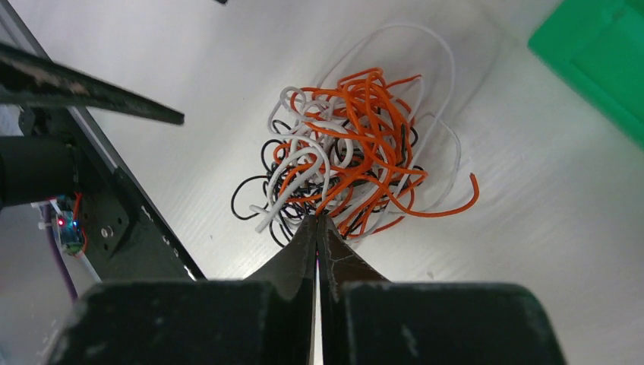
Measured at the fingertips, my distance to the green tray @ [586, 41] is 0.12 m.
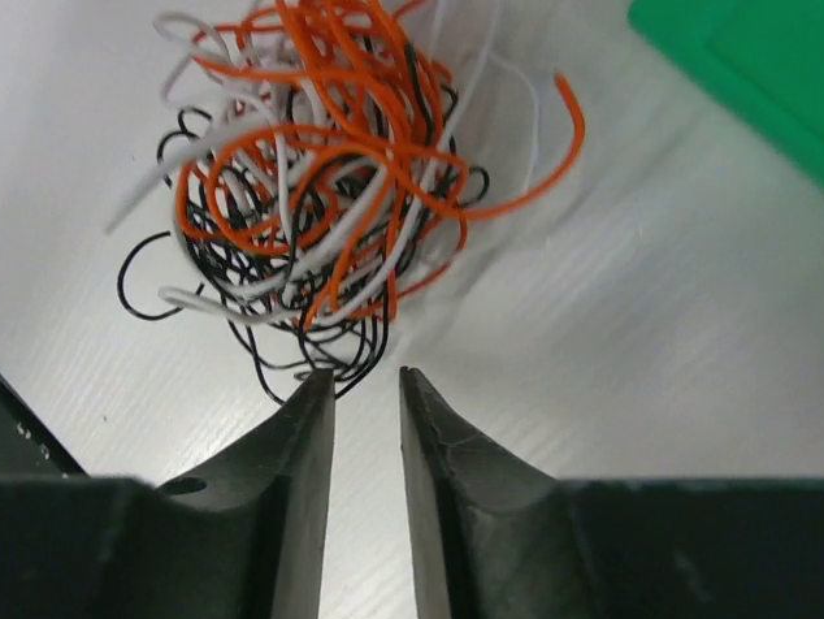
Measured at the fingertips, my distance to the green tray @ [811, 64] is 0.11 m.
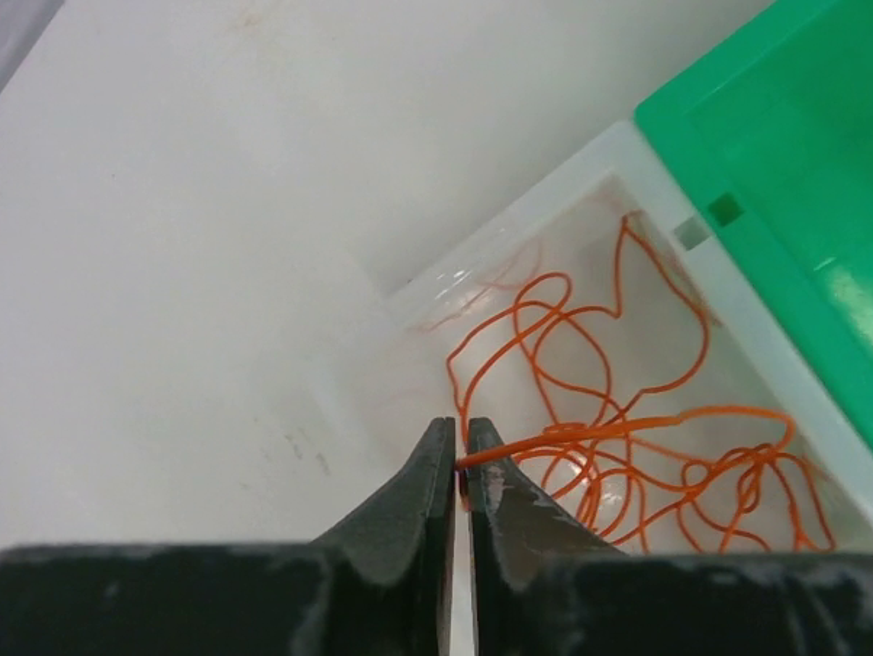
Measured at the fingertips, my distance to the green tray @ [863, 134] is 0.18 m.
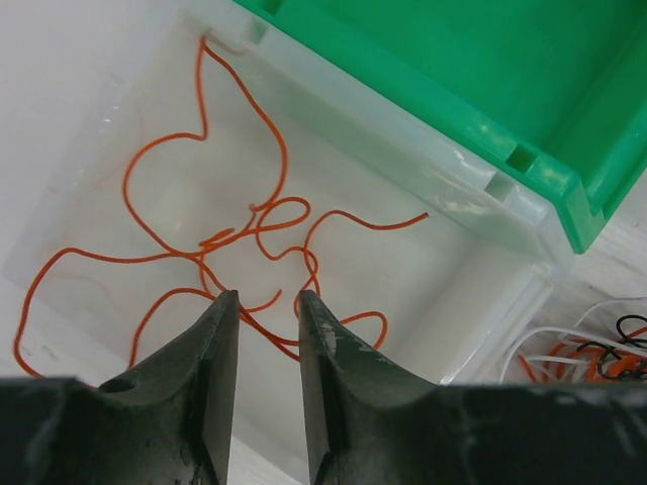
Measured at the fingertips, my distance to the green tray @ [551, 81] is 0.16 m.
